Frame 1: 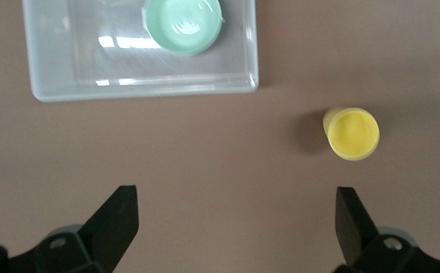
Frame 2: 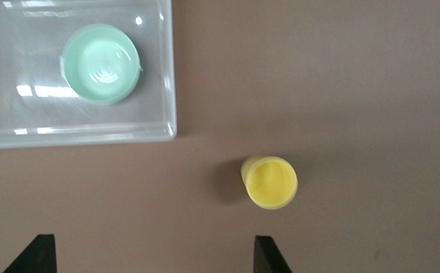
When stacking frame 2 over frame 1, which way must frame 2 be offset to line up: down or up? up
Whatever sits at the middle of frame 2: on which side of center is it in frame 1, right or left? right
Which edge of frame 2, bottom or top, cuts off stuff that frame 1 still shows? bottom
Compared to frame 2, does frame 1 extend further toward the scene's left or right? left
